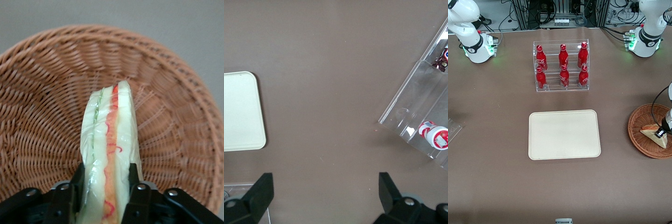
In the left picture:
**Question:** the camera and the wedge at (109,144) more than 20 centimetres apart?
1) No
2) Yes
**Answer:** 1

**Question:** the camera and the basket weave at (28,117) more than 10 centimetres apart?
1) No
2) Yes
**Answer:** 2

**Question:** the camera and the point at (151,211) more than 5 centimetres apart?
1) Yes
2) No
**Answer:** 1

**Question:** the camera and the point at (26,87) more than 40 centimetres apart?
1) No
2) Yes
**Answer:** 1

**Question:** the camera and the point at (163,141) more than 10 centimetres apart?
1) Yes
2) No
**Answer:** 1

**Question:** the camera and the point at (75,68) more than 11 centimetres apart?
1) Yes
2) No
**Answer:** 1

